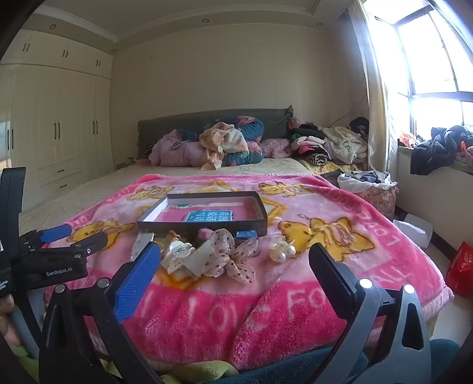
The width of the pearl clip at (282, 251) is 46 millimetres.
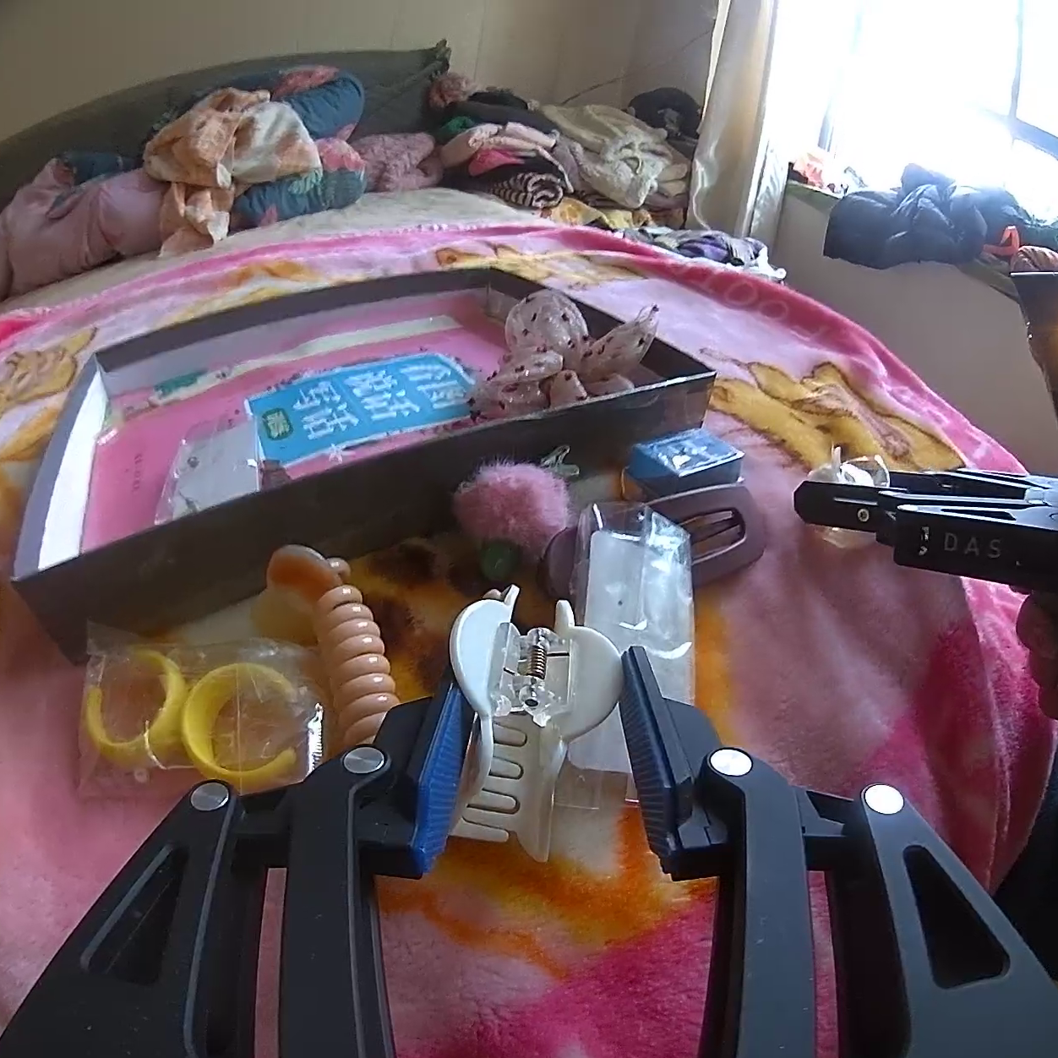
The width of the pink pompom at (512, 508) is 37 millimetres.
